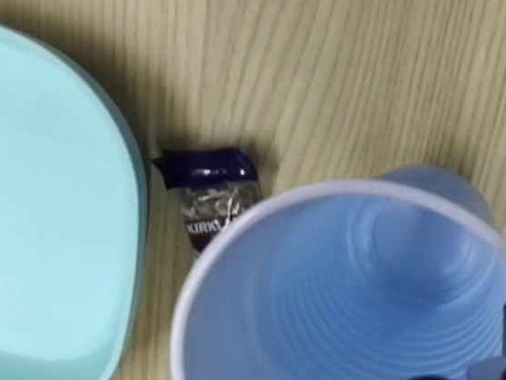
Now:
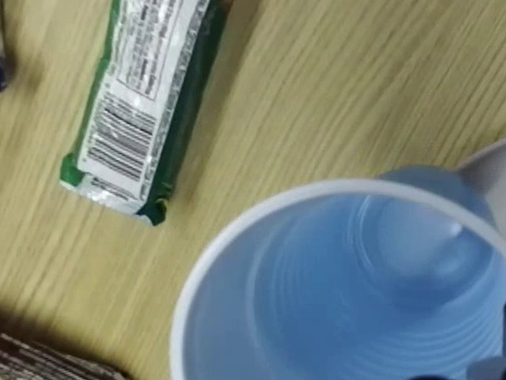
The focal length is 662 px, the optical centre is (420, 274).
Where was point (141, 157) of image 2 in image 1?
out of view
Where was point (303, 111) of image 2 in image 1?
out of view
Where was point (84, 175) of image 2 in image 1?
out of view
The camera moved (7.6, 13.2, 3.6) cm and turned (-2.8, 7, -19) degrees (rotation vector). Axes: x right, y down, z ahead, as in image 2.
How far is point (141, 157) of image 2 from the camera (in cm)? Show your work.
Same point in image 1: out of view, so can't triangulate
Depth ≈ 28.5 cm
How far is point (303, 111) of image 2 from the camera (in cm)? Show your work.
Same point in image 1: out of view, so can't triangulate
Depth ≈ 29.4 cm
